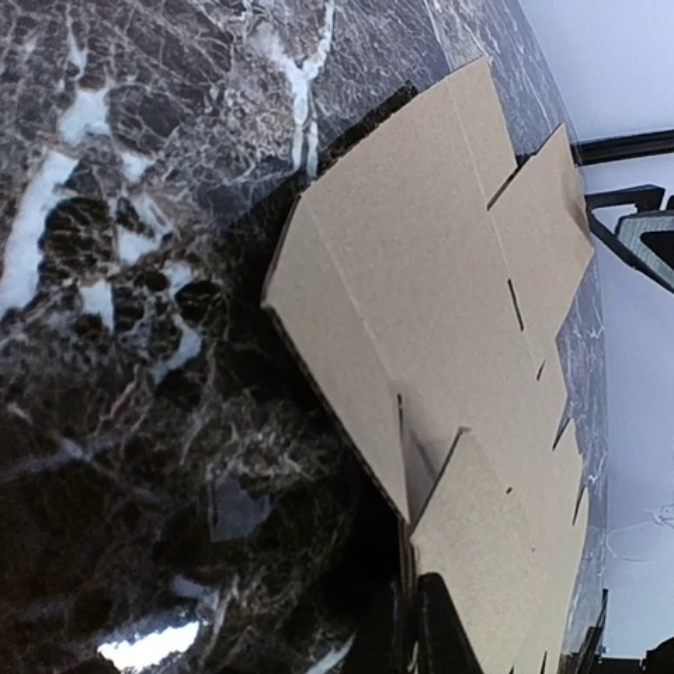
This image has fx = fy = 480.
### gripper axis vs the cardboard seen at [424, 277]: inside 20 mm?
No.

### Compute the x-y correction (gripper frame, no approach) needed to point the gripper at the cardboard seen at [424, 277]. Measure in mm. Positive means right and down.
4, -47

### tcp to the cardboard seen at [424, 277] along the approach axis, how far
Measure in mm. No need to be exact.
71

